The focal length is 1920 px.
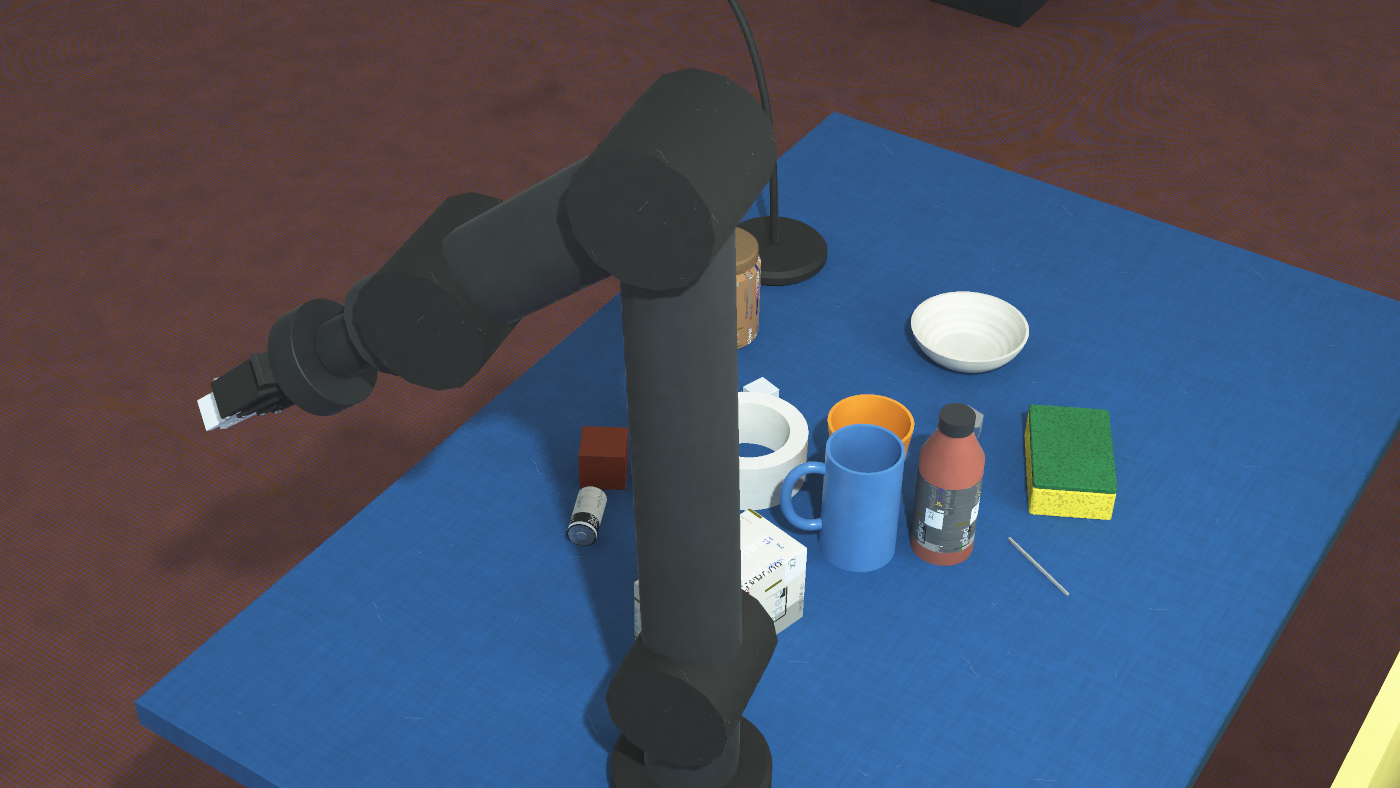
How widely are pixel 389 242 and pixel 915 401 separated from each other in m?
1.823

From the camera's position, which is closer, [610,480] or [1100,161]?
[610,480]

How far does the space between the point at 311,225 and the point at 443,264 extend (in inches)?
92.63

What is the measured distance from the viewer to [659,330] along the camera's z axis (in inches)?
45.37

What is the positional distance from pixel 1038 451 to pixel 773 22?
2558 mm

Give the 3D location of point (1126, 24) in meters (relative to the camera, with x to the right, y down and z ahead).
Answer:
(0.918, -0.796, 4.140)

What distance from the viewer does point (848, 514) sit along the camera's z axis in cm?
161.1

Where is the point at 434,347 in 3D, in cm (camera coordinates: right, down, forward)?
(-17.2, -3.0, 124.4)

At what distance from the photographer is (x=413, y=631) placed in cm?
158.8

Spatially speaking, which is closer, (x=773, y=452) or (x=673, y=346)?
(x=673, y=346)

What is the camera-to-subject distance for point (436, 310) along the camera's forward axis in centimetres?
122.3

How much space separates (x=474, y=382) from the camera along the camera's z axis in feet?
10.339

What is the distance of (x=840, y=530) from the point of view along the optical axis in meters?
1.626

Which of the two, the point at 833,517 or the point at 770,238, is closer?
the point at 833,517

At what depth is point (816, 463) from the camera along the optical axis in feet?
5.288

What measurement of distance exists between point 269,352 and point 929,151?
3.447 feet

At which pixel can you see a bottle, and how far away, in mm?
(948, 489), 1602 mm

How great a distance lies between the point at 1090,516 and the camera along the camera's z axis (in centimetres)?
170.1
